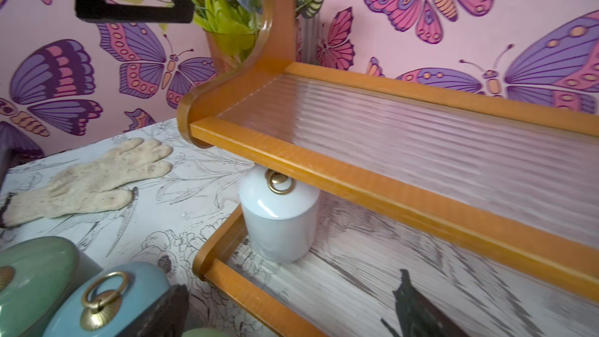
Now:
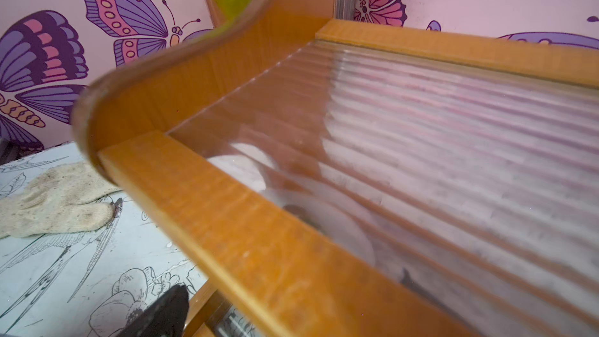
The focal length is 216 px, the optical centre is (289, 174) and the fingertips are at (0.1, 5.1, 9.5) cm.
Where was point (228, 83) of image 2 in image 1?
[240, 95]
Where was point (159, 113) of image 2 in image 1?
[212, 108]
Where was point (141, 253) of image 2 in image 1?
[161, 222]
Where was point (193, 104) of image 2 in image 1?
[225, 105]
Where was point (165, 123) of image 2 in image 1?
[214, 113]
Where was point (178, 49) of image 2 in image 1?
[222, 76]
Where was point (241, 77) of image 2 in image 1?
[246, 92]
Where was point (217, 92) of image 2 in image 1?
[235, 100]
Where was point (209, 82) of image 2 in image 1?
[232, 94]
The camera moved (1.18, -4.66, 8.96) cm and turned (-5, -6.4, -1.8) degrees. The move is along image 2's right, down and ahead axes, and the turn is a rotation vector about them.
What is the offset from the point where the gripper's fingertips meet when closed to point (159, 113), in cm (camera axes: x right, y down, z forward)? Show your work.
Match in image 1: (212, 108)
Lens distortion: small
With the camera's turn undone = (212, 108) rotated by (5, 6.4, 1.8) degrees = (239, 87)
Parallax in x = 239 - 159 = 80 px
Pixels from centre = 239 - 289 = -50 px
Depth = (focal length * move right - pixels from centre * move ahead) / parallax = (216 * 1.18 - (-50) * 8.96) / 80 = (254.88 - (-448)) / 80 = 702.88 / 80 = 8.8 cm
Right of the camera ≈ -5.3 cm
Down from the camera ≈ -2.3 cm
Offset = (right, down, depth) - fingertips = (-5.3, -2.3, 8.8) - (0.1, 5.1, 9.5) = (-5.4, -7.4, -0.7) cm
Is that point where the fingertips would close? no
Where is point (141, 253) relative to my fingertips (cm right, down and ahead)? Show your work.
Match in image 1: (161, 222)
Lens distortion: small
With the camera's turn undone = (161, 222) rotated by (5, 6.4, 1.8) degrees = (192, 197)
Parallax in y = 197 - 253 = -56 px
Pixels from centre = 197 - 174 = 23 px
Depth = (focal length * move down - pixels from centre * move ahead) / parallax = (216 * (-4.66) - 23 * 8.96) / (-56) = (-1006.56 - 206.08) / (-56) = -1212.64 / (-56) = 21.7 cm
Right of the camera ≈ -14.8 cm
Down from the camera ≈ 7.5 cm
Offset = (right, down, depth) - fingertips = (-14.8, 7.5, 21.7) - (0.1, 5.1, 9.5) = (-14.9, 2.4, 12.2) cm
Is that point where the fingertips would close? no
